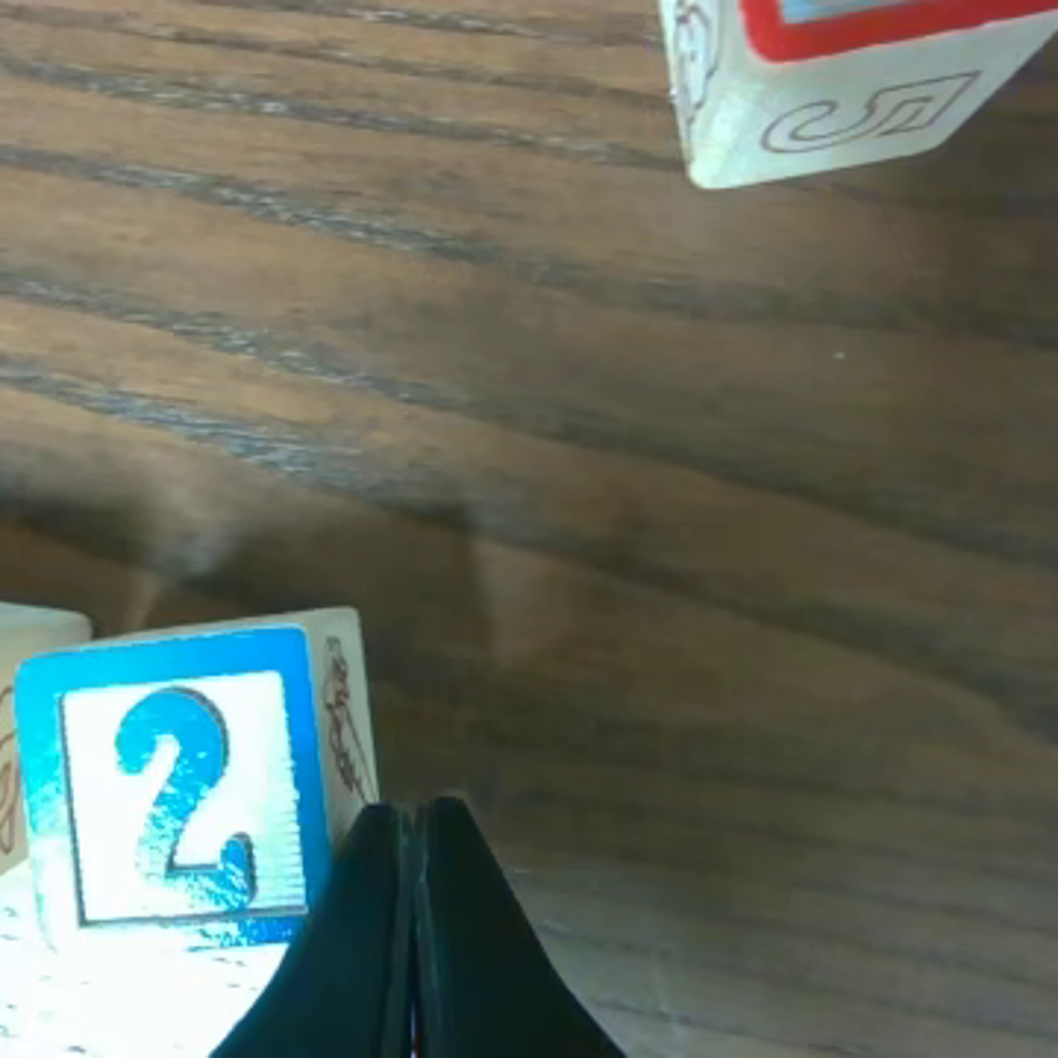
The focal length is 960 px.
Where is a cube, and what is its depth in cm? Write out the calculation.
Pixel: (195, 747)
Edge pixels: (183, 631), (218, 946)
Size in pixels = sqrt((218 - 183)**2 + (946 - 631)**2) = 317 px
Physical size ~ 2.8 cm
Depth = focal length * physical size / size in pixels = 960 * 2.8 / 317 = 8.5 cm
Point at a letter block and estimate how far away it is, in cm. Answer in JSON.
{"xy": [824, 86], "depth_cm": 9.0}
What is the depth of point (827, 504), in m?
0.112
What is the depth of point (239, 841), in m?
0.085
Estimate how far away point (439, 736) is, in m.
0.116
